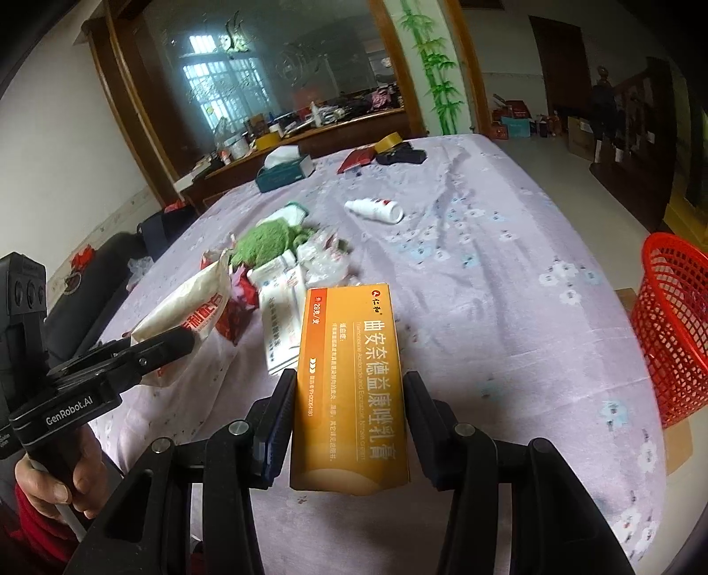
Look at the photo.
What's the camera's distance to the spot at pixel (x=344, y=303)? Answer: 13.5 cm
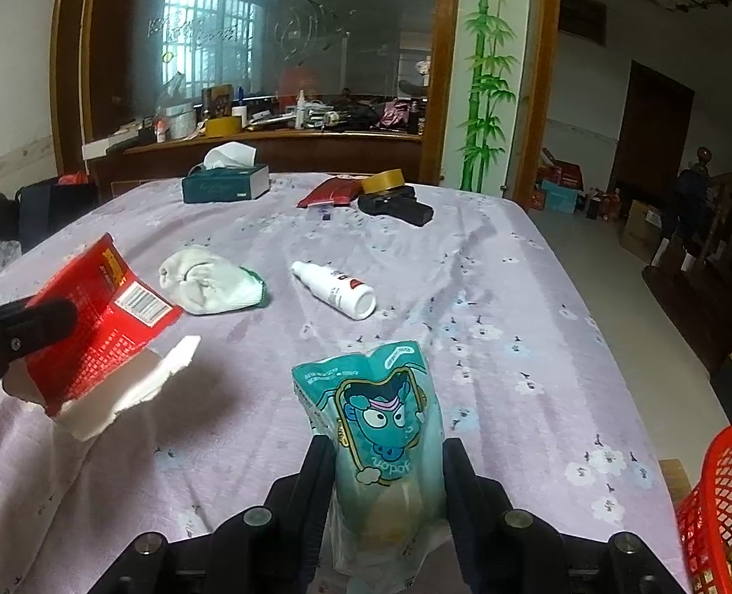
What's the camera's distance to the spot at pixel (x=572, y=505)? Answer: 15.4 cm
